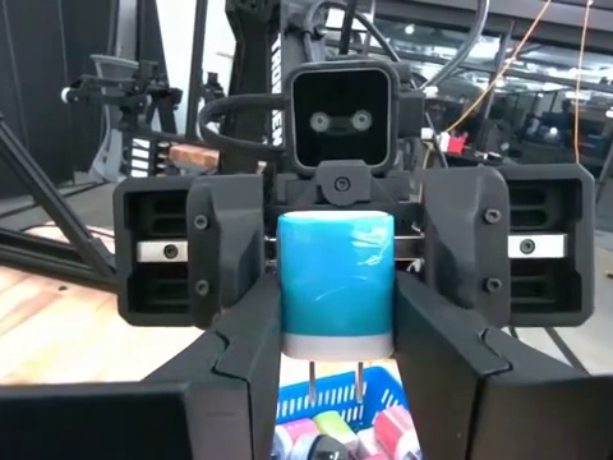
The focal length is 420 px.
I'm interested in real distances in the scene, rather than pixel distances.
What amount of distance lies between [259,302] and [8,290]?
22.10 inches

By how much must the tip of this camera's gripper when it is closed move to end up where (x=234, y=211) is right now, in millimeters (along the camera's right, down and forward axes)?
(-35, -24, 36)

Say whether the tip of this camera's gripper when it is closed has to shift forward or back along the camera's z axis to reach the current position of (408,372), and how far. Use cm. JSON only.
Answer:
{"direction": "back", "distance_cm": 1.8}

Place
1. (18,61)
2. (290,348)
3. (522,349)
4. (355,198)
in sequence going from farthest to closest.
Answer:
(18,61) > (355,198) > (290,348) > (522,349)

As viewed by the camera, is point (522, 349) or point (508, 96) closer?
point (522, 349)

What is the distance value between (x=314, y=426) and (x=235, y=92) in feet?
1.03

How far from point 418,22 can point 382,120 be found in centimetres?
473.5

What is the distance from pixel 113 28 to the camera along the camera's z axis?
3.71 metres

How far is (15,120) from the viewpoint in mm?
2790

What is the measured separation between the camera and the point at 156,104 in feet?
5.82

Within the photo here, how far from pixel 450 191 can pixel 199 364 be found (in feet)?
0.36

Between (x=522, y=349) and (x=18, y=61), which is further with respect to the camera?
(x=18, y=61)

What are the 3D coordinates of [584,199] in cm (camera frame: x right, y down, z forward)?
(10.1, -1.1, 14.9)

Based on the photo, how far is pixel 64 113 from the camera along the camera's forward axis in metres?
3.24

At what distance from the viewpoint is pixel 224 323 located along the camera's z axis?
0.253 feet

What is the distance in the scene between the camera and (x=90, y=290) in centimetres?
54.4

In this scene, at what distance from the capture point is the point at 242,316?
0.08 m

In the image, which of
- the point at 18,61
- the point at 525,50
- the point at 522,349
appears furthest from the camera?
the point at 525,50

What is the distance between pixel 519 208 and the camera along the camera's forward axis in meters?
0.16

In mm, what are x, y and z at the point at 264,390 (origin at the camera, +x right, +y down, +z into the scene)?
(-8, 30, 77)

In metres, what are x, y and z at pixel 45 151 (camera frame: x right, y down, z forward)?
(-1.941, -0.584, 3.059)

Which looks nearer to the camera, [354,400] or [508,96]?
[354,400]

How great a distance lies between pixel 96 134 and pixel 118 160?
49.31 inches

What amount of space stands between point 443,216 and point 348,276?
54 millimetres

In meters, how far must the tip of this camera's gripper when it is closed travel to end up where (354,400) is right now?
0.30

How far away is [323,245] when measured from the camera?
0.322 feet

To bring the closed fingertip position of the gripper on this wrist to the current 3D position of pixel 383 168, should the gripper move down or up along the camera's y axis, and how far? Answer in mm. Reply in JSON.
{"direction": "up", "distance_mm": 44}
